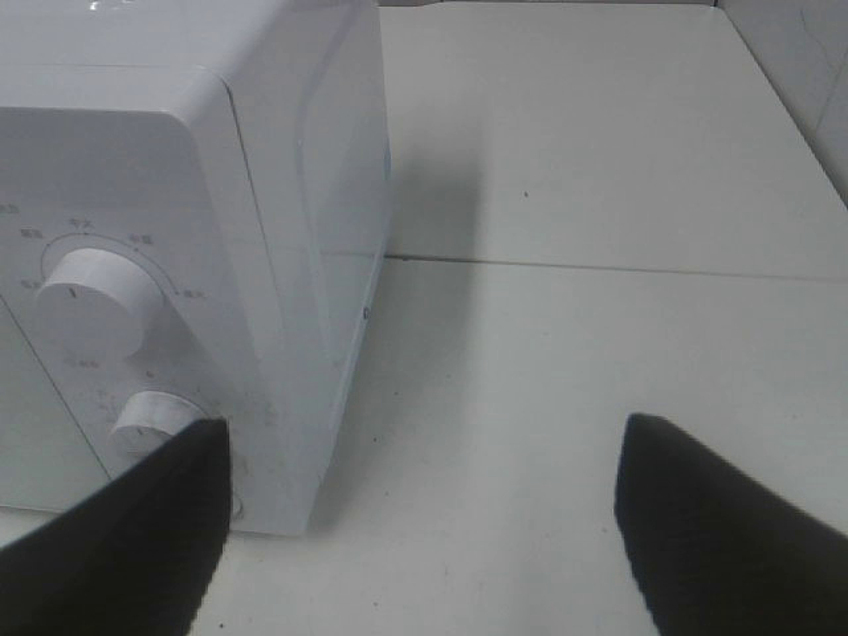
Am I, at my fingertips, closer than 30 cm to the round button at (98, 304)? Write 1 for yes and 0 for no. -> 1
